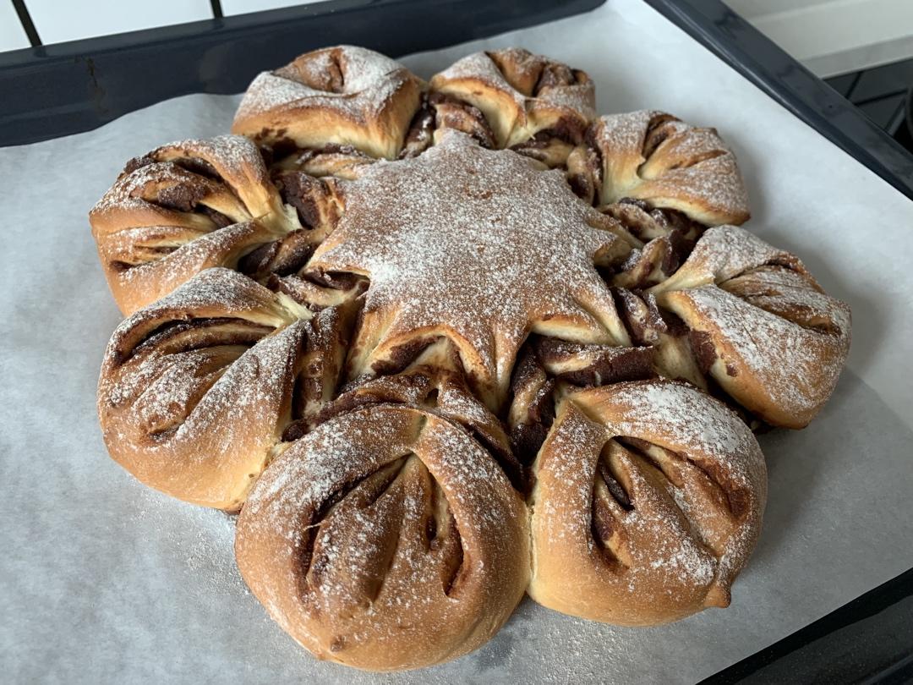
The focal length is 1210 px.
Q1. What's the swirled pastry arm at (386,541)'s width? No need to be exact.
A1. 0.10 m.

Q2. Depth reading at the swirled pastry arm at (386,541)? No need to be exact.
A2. 0.41 m.

